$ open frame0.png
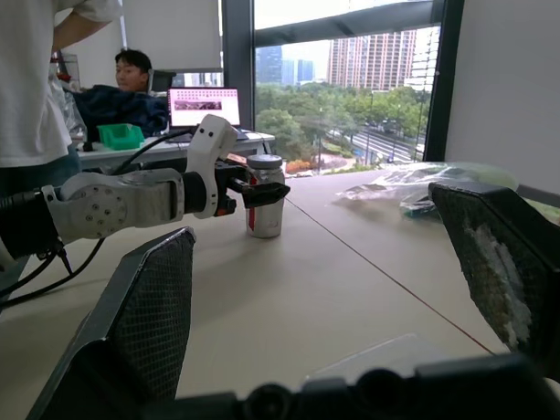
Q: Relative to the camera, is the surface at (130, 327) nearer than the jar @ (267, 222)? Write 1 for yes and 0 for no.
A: 1
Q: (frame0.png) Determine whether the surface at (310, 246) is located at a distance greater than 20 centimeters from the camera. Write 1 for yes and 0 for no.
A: 1
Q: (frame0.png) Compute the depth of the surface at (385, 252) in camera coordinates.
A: Around 48.6 centimeters.
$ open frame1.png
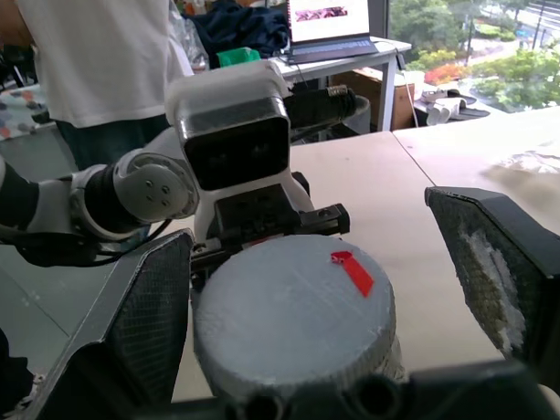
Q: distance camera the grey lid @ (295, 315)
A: Close to 7.4 centimeters.
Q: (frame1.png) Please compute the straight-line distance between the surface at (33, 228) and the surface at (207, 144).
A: Straight line: 21.8 centimeters.
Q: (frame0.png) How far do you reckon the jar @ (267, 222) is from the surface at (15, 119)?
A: I get 83.6 centimeters.
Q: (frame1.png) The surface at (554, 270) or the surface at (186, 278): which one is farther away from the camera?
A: The surface at (186, 278) is farther.
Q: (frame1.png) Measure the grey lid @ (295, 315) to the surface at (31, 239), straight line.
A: ~28.1 centimeters
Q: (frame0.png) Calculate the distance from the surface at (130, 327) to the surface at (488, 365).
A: Roughly 5.8 centimeters.
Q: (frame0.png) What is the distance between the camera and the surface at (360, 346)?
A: Estimated at 30.2 centimeters.
